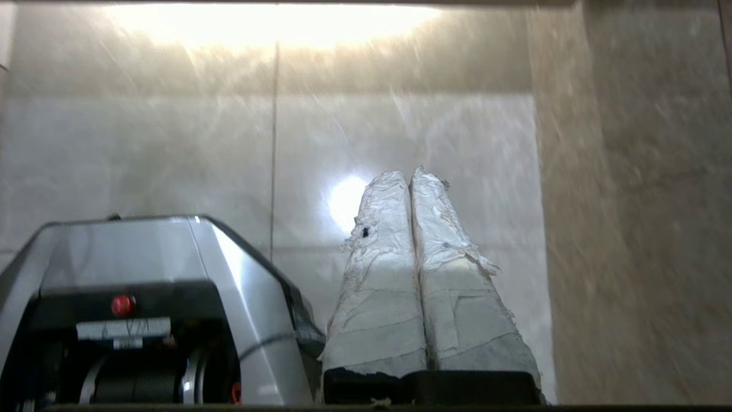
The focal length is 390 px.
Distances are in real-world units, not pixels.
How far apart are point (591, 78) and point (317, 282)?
1.872 feet

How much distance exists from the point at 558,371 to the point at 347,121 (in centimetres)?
61.7

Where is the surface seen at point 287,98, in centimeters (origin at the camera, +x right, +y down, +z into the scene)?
(-15.6, -21.3, 77.7)

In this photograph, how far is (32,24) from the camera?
0.796 meters

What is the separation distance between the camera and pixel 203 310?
514 mm

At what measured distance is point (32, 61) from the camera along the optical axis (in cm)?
78.6

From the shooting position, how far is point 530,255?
28.92 inches

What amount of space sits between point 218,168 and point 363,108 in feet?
1.000

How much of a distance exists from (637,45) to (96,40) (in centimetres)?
95.6

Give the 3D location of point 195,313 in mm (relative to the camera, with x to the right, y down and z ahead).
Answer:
(-224, 141, 515)

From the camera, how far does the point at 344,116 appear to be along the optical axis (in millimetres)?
772

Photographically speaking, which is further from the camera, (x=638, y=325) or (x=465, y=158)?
(x=465, y=158)

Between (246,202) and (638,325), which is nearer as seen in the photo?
(638,325)

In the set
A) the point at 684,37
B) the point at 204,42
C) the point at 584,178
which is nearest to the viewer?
the point at 684,37

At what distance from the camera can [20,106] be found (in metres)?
0.772

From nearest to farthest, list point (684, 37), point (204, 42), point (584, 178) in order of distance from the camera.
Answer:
1. point (684, 37)
2. point (584, 178)
3. point (204, 42)

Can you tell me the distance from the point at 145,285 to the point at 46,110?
0.516m

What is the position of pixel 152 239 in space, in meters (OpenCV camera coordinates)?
(-0.280, 0.043, 0.514)

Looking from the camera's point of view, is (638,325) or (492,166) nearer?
(638,325)

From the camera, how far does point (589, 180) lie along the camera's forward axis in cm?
61.0

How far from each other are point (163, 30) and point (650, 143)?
2.889ft

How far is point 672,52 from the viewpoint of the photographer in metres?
0.457

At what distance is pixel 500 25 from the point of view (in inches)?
31.92
